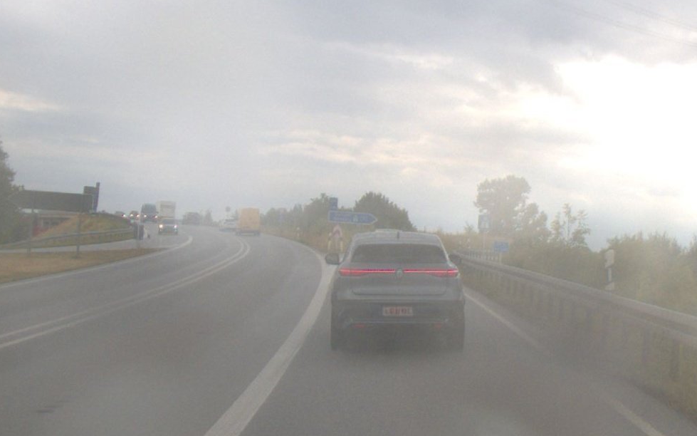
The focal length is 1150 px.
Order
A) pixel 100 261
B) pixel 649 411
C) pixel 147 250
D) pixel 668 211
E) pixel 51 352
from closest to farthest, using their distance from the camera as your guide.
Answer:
pixel 649 411, pixel 51 352, pixel 668 211, pixel 100 261, pixel 147 250

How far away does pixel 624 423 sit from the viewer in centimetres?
923

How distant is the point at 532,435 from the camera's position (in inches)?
338

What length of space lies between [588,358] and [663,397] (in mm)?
3130

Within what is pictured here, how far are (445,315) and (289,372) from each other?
196 centimetres

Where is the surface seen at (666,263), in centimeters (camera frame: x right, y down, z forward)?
(856, 117, 3041)

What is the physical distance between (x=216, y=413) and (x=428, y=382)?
2745mm

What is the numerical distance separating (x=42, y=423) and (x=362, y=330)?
5.23 m

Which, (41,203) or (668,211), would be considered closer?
(668,211)

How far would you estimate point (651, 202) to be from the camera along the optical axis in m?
16.2

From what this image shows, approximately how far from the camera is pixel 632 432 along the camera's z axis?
8797mm

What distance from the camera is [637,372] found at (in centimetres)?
1244

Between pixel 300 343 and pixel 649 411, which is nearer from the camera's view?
pixel 649 411

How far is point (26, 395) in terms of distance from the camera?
35.7ft

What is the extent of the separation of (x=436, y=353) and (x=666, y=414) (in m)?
4.60

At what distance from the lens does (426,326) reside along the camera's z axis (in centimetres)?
1384

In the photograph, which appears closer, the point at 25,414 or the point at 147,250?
the point at 25,414

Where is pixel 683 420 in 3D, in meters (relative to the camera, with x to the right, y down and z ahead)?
(2.77, 1.60, 9.28)

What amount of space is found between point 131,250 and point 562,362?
158 feet

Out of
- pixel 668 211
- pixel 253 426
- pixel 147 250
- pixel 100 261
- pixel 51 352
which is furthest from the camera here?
pixel 147 250

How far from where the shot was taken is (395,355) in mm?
13838

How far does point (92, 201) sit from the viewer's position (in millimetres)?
49983

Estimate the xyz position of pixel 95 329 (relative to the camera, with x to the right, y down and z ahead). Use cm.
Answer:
(-363, 153, 1684)
